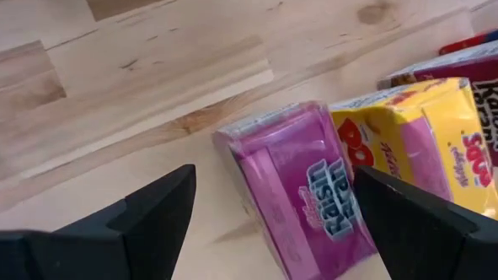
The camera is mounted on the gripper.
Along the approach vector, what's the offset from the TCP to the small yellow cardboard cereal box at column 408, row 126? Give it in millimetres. 14 millimetres.
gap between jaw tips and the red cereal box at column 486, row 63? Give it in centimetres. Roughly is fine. 14 centimetres.
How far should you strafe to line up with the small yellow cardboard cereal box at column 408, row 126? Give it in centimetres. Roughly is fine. 6 centimetres right.
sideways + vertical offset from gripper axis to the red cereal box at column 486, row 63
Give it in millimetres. 124 millimetres right, 38 millimetres up.
